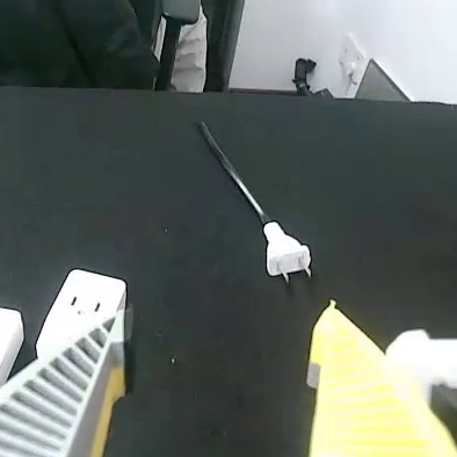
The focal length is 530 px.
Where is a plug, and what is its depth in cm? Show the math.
Pixel: (288, 258)
Edge pixels: (266, 252), (308, 248)
Size in pixels = √((308 − 266)² + (252 − 248)²) = 42 px
Physical size ≈ 2.3 cm
Depth = focal length × physical size / size in pixels = 530 × 2.3 / 42 = 29.0 cm
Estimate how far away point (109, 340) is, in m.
0.11
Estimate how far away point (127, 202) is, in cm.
33.0
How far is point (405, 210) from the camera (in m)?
0.35
